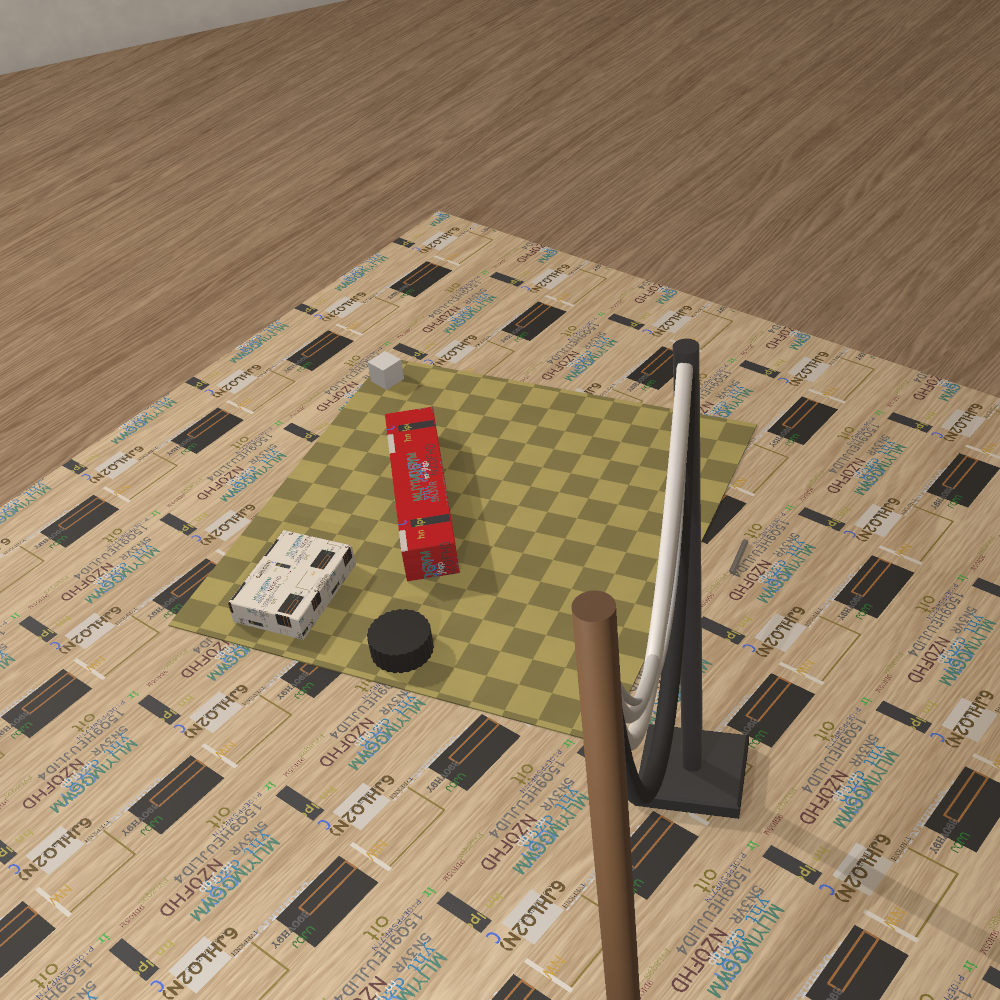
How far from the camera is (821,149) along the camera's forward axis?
10.186ft

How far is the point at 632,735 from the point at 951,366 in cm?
195.4

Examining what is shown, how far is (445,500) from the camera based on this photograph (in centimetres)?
126.8

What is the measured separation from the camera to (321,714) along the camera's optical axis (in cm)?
114.5

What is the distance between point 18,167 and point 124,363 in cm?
94.5

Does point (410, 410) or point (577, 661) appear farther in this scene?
point (410, 410)

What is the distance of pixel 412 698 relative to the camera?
3.767 feet

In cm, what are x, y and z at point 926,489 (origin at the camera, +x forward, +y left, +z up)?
(127.6, -37.3, 0.9)

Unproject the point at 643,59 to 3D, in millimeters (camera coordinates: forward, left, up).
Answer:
(3526, -347, 1065)

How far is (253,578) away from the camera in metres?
1.234

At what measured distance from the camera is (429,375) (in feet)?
4.840

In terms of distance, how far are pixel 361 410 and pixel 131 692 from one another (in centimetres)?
39.1

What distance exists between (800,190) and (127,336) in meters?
1.380

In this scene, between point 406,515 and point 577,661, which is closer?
point 577,661

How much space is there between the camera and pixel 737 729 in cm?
109.4

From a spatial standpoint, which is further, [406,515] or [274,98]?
[274,98]

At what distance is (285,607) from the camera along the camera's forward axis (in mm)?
1203
